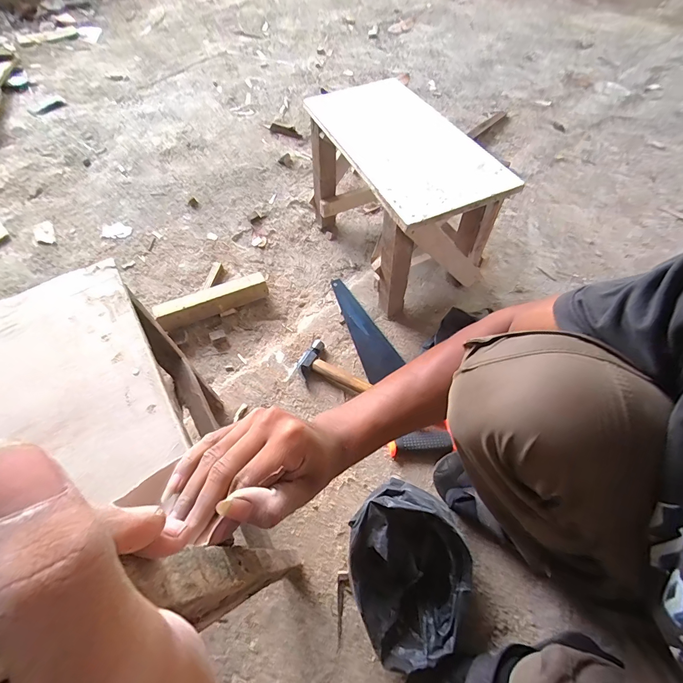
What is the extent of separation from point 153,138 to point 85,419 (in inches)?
45.35

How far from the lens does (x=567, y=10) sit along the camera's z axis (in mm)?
1560

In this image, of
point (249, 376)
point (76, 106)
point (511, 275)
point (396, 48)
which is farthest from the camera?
point (396, 48)

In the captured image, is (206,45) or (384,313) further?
(206,45)

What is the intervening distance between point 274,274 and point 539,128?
919 mm

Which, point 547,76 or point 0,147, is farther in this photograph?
point 547,76

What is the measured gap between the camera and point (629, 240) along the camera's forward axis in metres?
0.86

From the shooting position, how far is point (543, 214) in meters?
0.90

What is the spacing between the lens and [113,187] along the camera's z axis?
1.00 m

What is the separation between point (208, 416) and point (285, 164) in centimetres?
84.9

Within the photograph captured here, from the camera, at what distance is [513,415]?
0.746 ft

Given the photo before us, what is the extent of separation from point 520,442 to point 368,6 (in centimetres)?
200.7

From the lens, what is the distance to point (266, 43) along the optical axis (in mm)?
1414

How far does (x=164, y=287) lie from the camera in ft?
2.69

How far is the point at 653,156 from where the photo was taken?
1047mm

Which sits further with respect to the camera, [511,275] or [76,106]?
[76,106]

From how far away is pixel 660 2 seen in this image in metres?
1.56

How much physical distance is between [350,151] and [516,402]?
1.802 feet

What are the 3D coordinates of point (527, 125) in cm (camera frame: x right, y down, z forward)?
(56.8, -65.8, 108.1)

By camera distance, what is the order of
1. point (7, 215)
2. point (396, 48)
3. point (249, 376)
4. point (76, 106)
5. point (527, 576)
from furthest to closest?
point (396, 48) → point (76, 106) → point (7, 215) → point (249, 376) → point (527, 576)

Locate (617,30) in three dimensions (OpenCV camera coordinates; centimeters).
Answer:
(111.8, -125.9, 143.4)

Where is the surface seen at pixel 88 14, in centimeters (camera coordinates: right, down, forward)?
(-109.4, -141.9, 153.5)

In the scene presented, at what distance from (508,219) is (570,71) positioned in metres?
0.82
